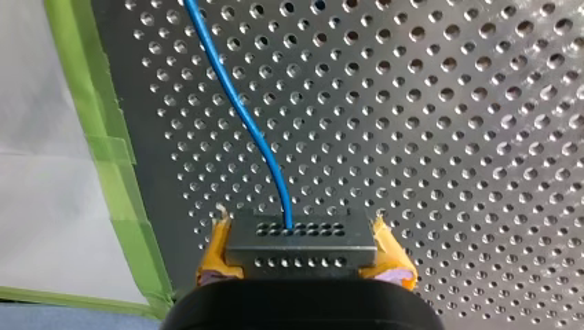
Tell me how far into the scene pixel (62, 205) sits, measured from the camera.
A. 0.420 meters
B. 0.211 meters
A. 0.420 meters
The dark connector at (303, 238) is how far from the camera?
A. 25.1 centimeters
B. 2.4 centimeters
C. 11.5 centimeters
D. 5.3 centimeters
C. 11.5 centimeters
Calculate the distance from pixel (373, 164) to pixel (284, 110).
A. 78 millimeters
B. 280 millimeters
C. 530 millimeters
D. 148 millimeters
A. 78 millimeters
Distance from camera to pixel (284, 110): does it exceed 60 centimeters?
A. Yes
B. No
B. No
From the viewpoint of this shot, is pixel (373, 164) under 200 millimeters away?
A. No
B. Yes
A. No
